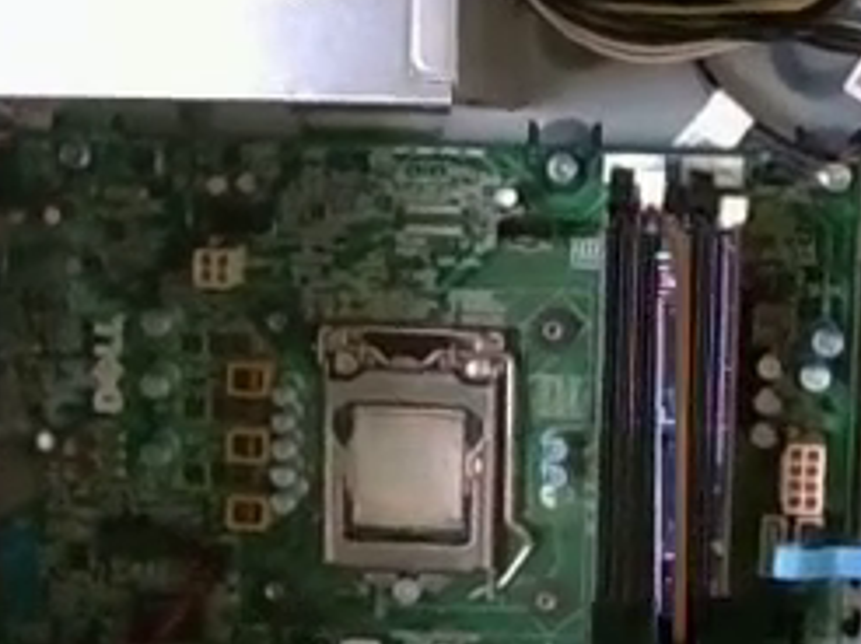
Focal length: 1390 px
I'm curious how wide the CPU socket is. (in cm) Digits only. 4.9
